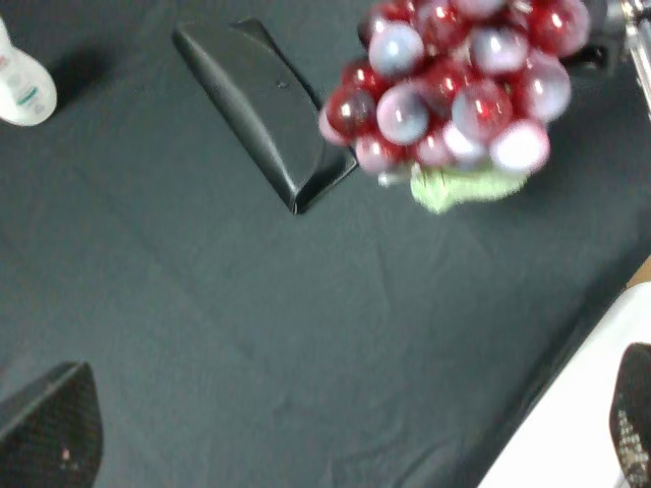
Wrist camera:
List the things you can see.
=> Red grapes, black case, part of a white bottle, white object at the lower right, dark cloth, gripper fingertips
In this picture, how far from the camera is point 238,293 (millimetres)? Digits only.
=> 473
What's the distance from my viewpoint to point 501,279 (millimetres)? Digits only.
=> 492
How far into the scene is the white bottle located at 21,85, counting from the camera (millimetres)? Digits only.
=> 449
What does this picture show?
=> A bunch of shiny red artificial-looking grapes is near the top of a view over a dark cloth surface, with a black case, part of a white bottle and dark gripper fingertips also in view.
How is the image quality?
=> The picture is a bit soft and grainy, with bright glare on some of the shiny surfaces.
